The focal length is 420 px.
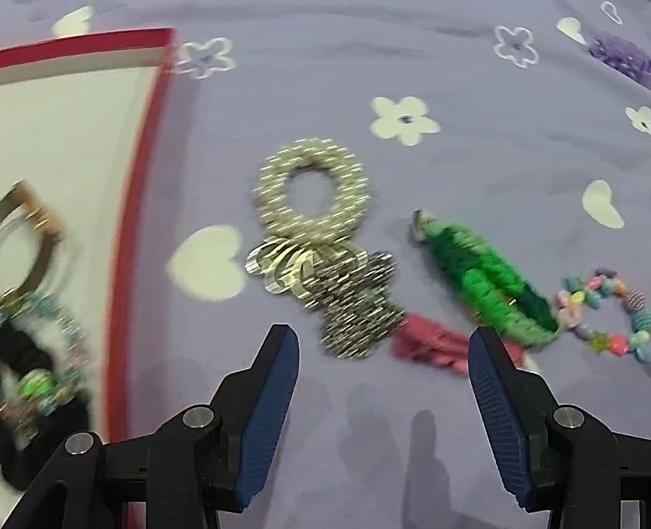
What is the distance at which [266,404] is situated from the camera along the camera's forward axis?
0.09 meters

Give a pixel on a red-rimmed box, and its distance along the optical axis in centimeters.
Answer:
[145,162], 20.3 centimeters

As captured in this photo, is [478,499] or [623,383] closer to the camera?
[478,499]

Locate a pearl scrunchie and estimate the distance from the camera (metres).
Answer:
(312, 189), 0.214 metres

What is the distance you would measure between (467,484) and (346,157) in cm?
16.7

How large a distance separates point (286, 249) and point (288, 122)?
85mm

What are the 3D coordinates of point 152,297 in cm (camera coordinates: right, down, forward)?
(-7.8, 1.6, 17.9)

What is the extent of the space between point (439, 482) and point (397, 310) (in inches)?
3.09

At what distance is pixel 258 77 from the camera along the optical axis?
0.25 metres

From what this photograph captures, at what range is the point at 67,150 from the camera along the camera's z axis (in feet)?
0.70

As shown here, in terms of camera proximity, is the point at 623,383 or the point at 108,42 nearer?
the point at 623,383

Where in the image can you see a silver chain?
(345, 306)

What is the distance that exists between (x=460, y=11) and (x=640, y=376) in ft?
1.02

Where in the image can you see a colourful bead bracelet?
[609, 320]

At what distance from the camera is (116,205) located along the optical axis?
0.20m

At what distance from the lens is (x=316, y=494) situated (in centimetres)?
14.6

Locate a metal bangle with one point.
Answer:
(15, 244)

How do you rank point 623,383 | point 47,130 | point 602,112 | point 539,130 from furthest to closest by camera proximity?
point 602,112, point 539,130, point 47,130, point 623,383

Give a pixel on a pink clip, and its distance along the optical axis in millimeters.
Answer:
[430,351], 174 millimeters

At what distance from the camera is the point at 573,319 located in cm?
19.1

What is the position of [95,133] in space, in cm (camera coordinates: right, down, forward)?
(-14.1, -7.4, 22.0)

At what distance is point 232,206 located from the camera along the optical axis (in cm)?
20.7

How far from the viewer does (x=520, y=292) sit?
0.19 meters
